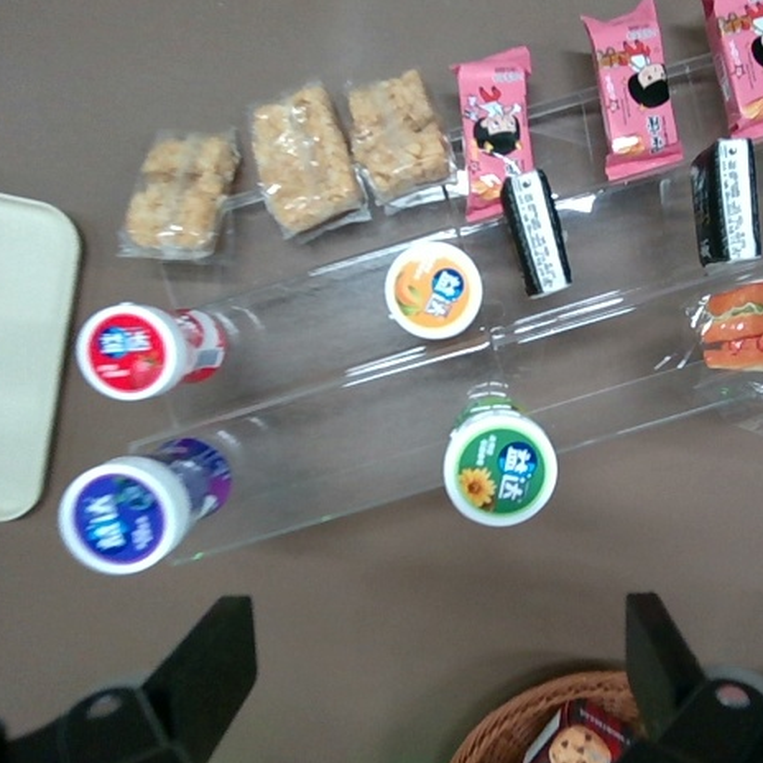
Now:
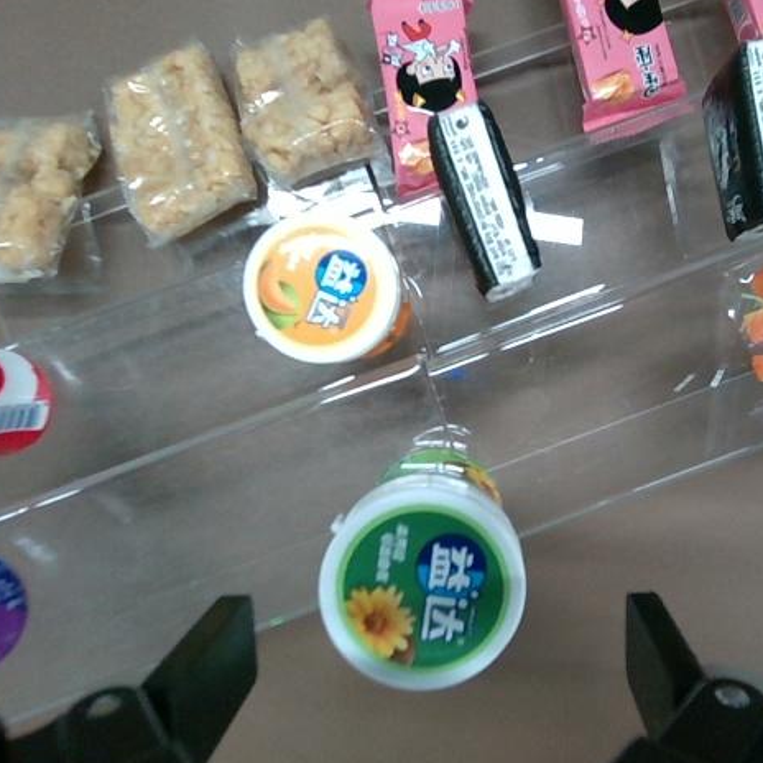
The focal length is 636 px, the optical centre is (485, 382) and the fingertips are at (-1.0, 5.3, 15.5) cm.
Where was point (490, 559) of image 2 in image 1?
[539, 457]
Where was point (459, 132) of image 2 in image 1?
[524, 189]
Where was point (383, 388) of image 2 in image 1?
[466, 355]
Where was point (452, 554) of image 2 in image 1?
[518, 453]
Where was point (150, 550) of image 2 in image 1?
[308, 449]
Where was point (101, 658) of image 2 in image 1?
[276, 514]
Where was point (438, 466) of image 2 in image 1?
[504, 406]
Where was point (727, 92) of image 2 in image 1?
[706, 167]
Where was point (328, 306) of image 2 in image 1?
[438, 303]
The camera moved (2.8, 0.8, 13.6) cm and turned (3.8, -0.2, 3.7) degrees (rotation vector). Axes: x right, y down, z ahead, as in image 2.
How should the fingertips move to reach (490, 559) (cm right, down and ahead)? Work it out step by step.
In image 1: (539, 457)
Lens distortion: small
With the camera's turn undone = (539, 457) rotated by (-3.8, 0.2, -3.7) degrees = (548, 496)
Disparity in y = 496 - 559 = -63 px
Pixels from centre = 496 - 382 = 114 px
Depth = (focal length * move down - pixels from centre * move ahead) / disparity = (636 * 0.8 - 114 * 13.6) / (-63) = (508.8 - 1550.4) / (-63) = -1041.6 / (-63) = 16.5 cm
Right of the camera = (x - centre x) * depth / focal length = (490 - 485) * 16.5 / 636 = 0.1 cm
Down from the camera = (y - centre y) * depth / focal length = (559 - 382) * 16.5 / 636 = 4.6 cm
From the fingertips = (right, down, depth) - fingertips = (0.1, 4.6, 16.5) - (-1.0, 5.3, 15.5) = (1.1, -0.7, 1.0) cm
Between the fingers? maybe
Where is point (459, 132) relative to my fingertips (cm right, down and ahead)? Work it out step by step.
In image 1: (524, 189)
Lens distortion: small
With the camera's turn undone = (524, 189) rotated by (-3.8, 0.2, -3.7) degrees = (515, 232)
Disparity in y = 232 - 132 = 100 px
Pixels from centre = 232 - 382 = -150 px
Depth = (focal length * move down - pixels from centre * move ahead) / disparity = (636 * 0.8 - (-150) * 13.6) / 100 = (508.8 - (-2040)) / 100 = 2548.8 / 100 = 25.5 cm
Right of the camera = (x - centre x) * depth / focal length = (459 - 485) * 25.5 / 636 = -1.0 cm
Down from the camera = (y - centre y) * depth / focal length = (132 - 382) * 25.5 / 636 = -10.0 cm
From the fingertips = (right, down, depth) - fingertips = (-1.0, -10.0, 25.5) - (-1.0, 5.3, 15.5) = (0.0, -15.3, 10.0) cm
Between the fingers? no
